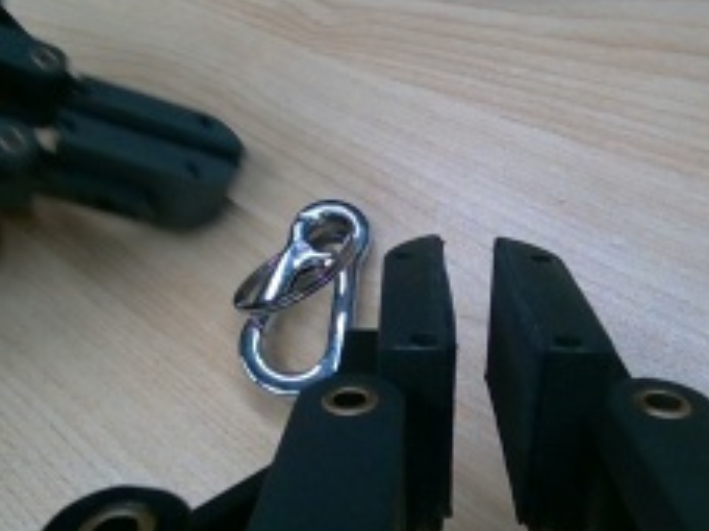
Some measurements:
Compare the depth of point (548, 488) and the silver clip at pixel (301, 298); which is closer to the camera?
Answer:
point (548, 488)
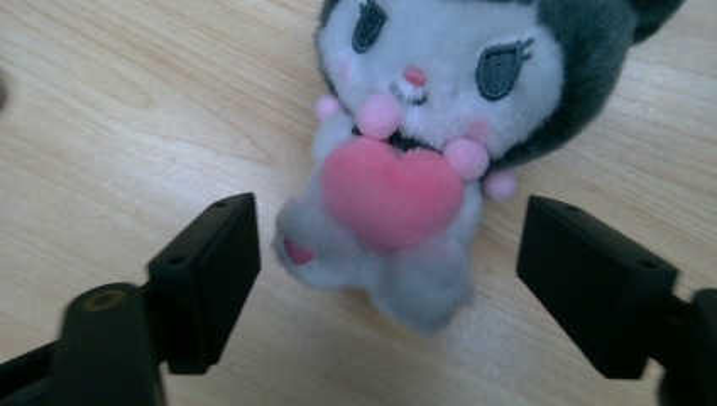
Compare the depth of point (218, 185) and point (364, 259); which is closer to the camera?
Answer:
point (364, 259)
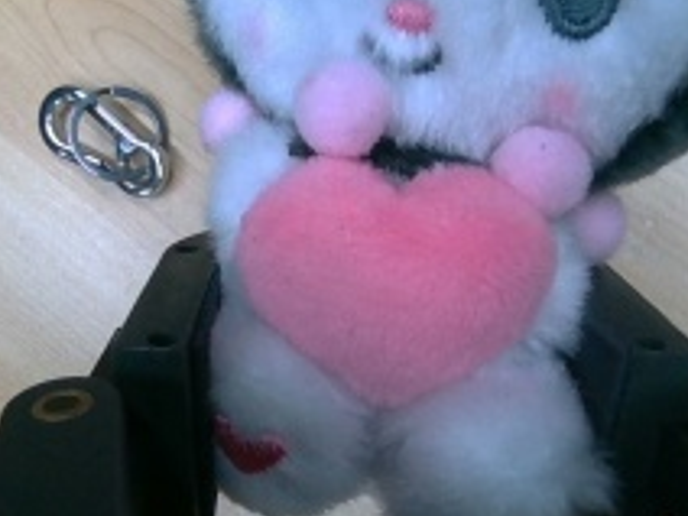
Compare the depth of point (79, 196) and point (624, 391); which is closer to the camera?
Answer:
point (624, 391)
